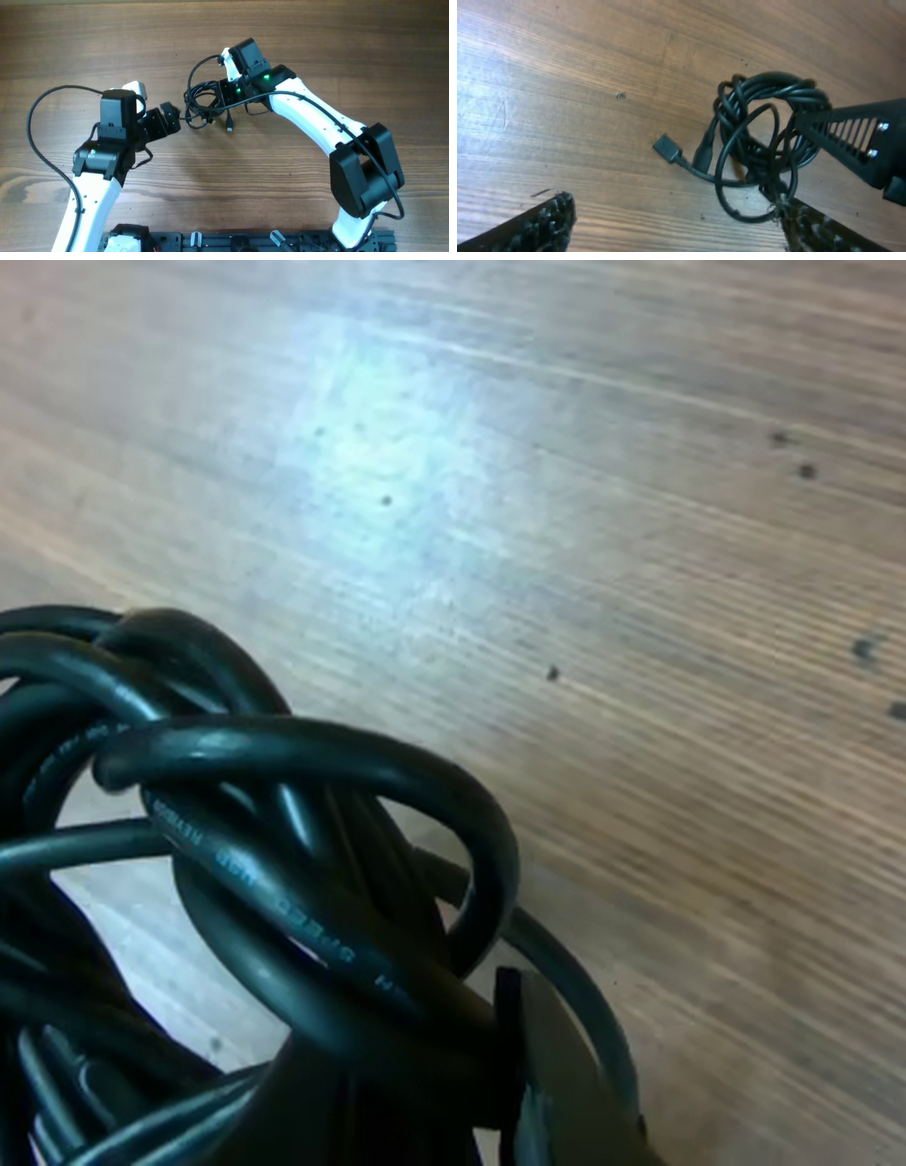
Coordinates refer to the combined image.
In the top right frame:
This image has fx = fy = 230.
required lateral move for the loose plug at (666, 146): left
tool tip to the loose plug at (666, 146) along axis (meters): 0.161
